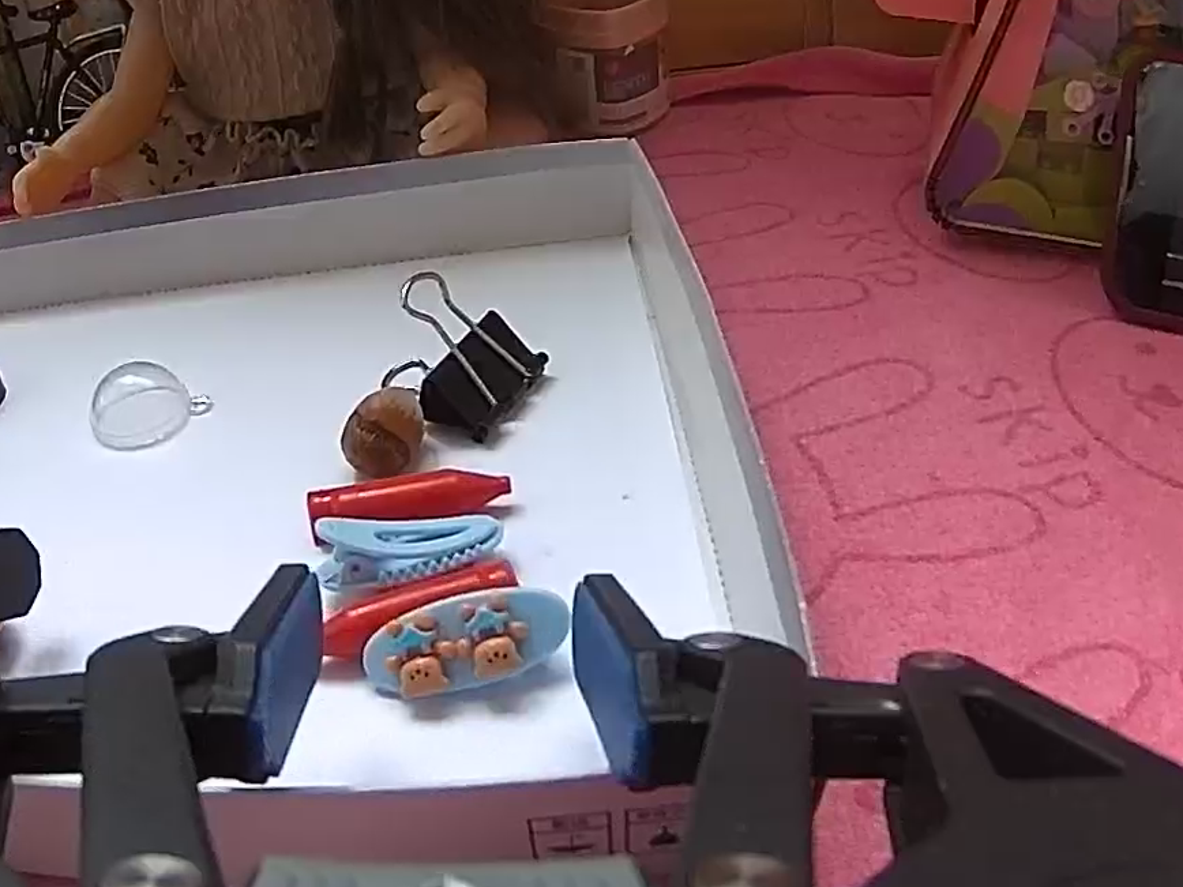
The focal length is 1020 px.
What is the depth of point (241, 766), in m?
0.091
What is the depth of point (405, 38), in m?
0.352
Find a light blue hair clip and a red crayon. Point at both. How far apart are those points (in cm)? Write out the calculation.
Light blue hair clip: pixel (368, 551), depth: about 20.6 cm
Red crayon: pixel (451, 489), depth: about 22.5 cm
Difference across the image: about 2.0 cm
Depth difference = 22.5 - 20.6 = 1.9 cm
Straight-line distance = sqrt(difference across the image^2 + depth difference^2) = sqrt(2.0^2 + 1.9^2) = 2.8 cm
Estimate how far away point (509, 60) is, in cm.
35.9
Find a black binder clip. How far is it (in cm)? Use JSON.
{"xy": [489, 367], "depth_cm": 26.3}
